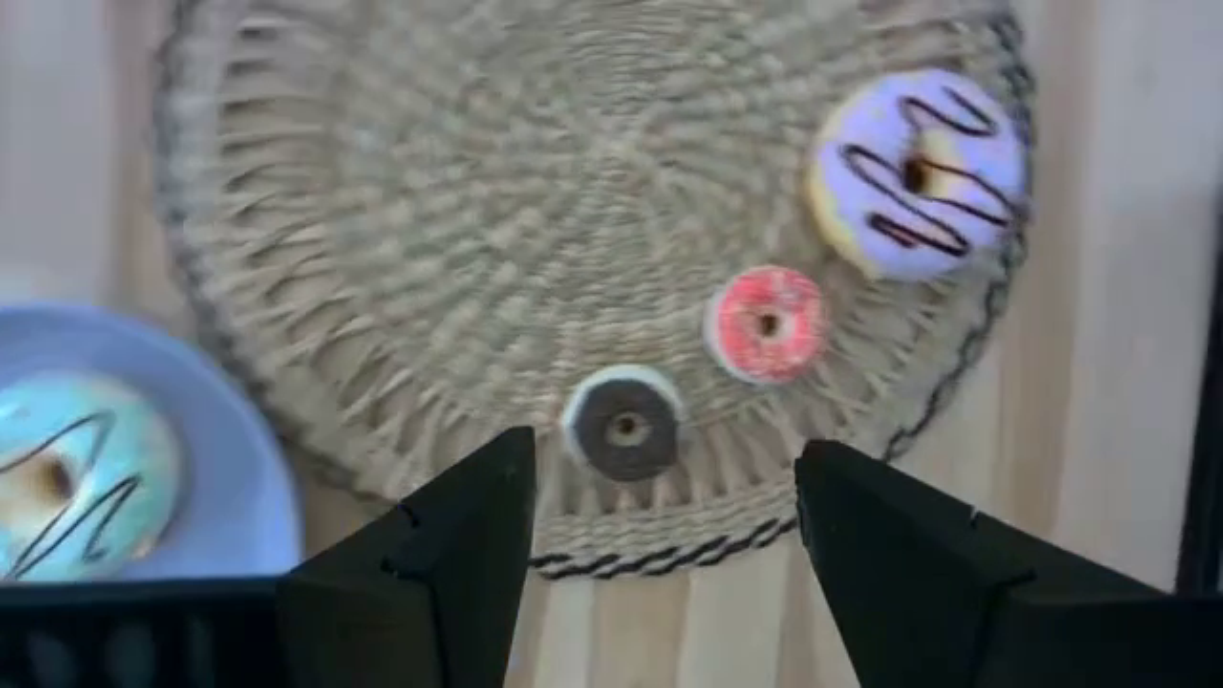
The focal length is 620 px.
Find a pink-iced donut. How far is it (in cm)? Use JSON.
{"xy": [767, 308], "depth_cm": 25.3}
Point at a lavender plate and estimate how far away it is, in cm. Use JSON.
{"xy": [236, 526], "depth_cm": 26.3}
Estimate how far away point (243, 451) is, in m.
0.26
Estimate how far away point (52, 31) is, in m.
0.26
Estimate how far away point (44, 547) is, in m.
0.23
